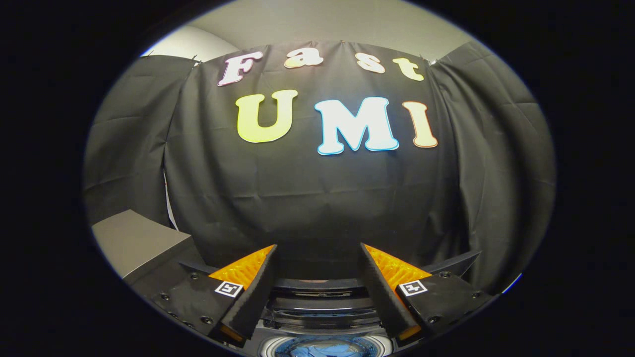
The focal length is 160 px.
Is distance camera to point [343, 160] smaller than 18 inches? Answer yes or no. no
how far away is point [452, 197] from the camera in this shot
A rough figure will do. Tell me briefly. 25 inches or so.
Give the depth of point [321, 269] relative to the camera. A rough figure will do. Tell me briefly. That's 29 inches.
